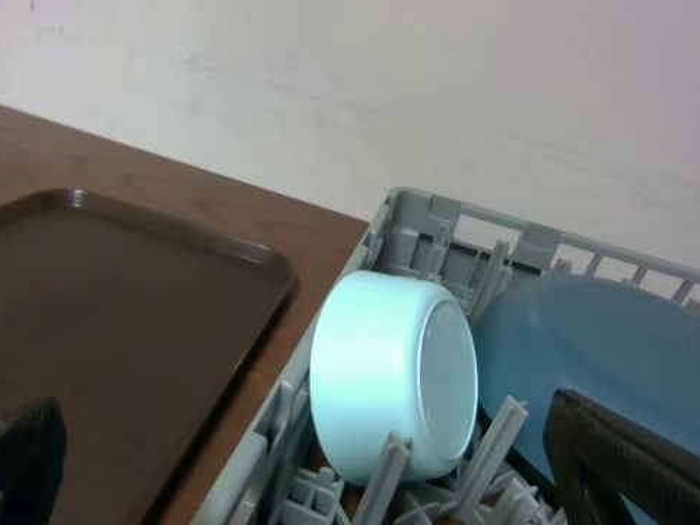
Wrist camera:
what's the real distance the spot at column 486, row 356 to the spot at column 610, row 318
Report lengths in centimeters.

8.5 cm

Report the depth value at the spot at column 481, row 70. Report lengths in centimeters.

53.6 cm

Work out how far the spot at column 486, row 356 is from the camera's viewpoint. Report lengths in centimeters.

29.4 cm

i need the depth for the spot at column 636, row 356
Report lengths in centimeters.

28.5 cm

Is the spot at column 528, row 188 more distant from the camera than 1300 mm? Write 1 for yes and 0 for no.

0

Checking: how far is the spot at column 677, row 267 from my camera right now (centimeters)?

45.4 cm

